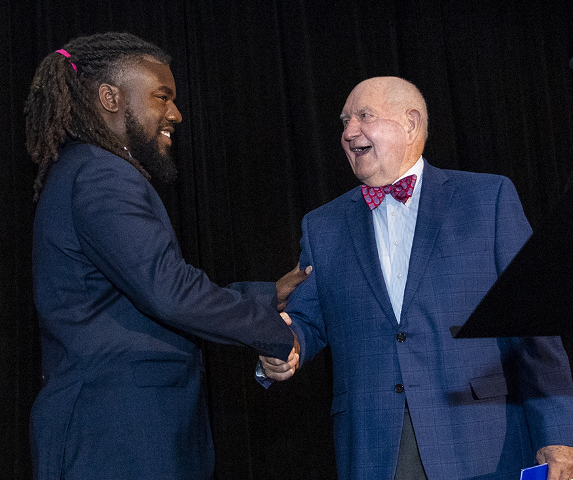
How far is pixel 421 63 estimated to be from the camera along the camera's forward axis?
4053mm

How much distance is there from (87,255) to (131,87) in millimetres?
643

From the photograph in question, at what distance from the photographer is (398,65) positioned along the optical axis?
13.3 feet

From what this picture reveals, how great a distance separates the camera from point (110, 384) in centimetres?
171

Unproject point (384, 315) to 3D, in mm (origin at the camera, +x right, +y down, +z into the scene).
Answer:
(293, 227, 2012)

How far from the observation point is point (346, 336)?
207 cm

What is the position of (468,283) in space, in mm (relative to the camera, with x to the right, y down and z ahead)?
(537, 129, 1985)

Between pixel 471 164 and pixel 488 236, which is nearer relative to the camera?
pixel 488 236

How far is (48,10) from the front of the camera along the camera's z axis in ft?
12.1

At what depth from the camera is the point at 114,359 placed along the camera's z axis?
67.8 inches

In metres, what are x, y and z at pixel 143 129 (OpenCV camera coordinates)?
(-0.46, -0.35, 2.18)

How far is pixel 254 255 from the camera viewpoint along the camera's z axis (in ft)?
12.2

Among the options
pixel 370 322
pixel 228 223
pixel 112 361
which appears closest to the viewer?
pixel 112 361

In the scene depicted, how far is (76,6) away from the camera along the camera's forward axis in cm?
373

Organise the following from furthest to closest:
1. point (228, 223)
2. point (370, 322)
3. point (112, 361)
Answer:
point (228, 223) > point (370, 322) > point (112, 361)

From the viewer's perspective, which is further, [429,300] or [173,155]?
[173,155]

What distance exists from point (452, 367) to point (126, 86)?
1.32 m

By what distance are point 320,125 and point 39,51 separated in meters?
1.59

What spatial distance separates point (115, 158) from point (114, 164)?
24 millimetres

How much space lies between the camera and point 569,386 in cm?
189

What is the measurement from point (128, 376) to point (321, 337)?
2.67ft

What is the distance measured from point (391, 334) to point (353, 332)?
0.12 m

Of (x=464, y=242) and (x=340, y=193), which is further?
(x=340, y=193)
